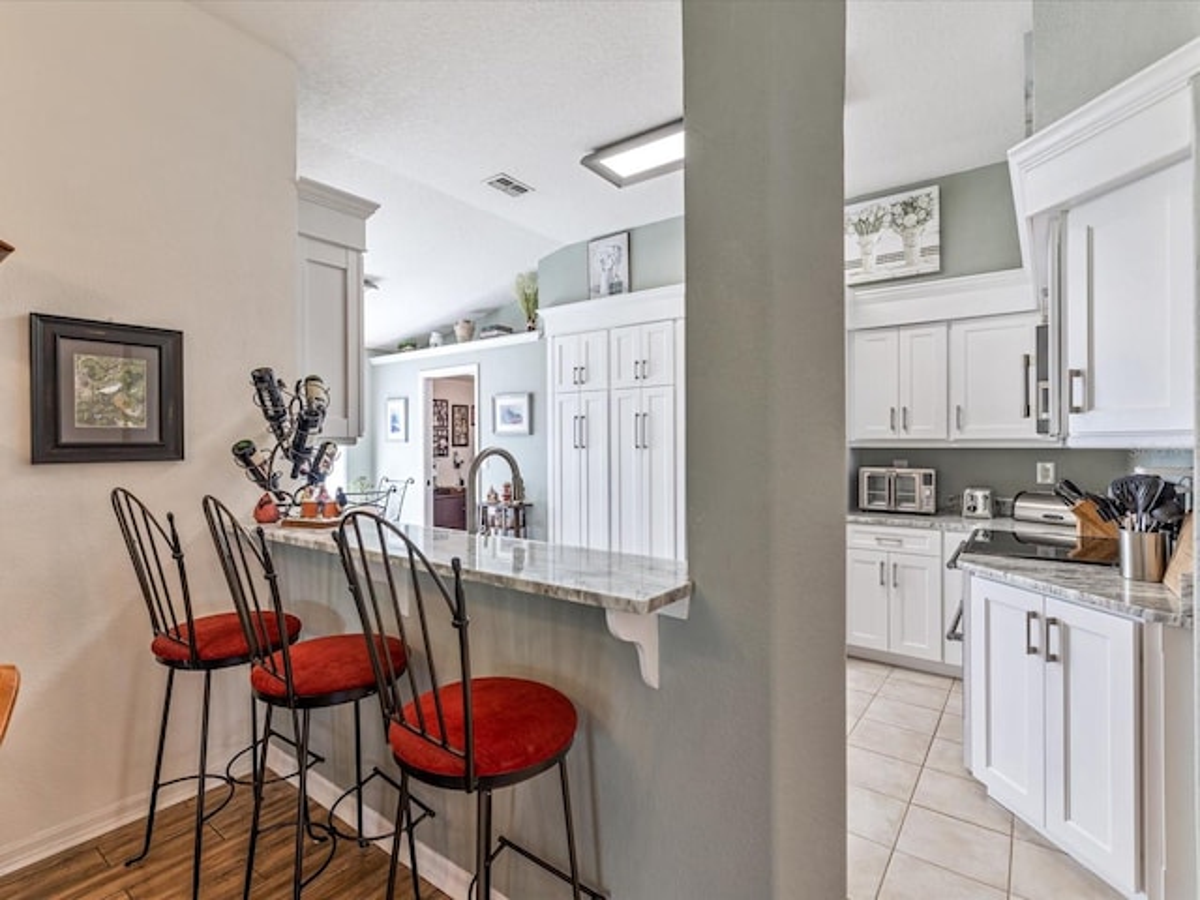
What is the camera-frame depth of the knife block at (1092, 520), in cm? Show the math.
Edge pixels: (1075, 525), (1118, 525)
True size across the view ≈ 16.0 cm
Size in pixels = 1118 - 1075 = 43 px
Focal length ≈ 600 px
Depth = focal length × true size / size in pixels = 600 × 16.0 / 43 = 223.3 cm
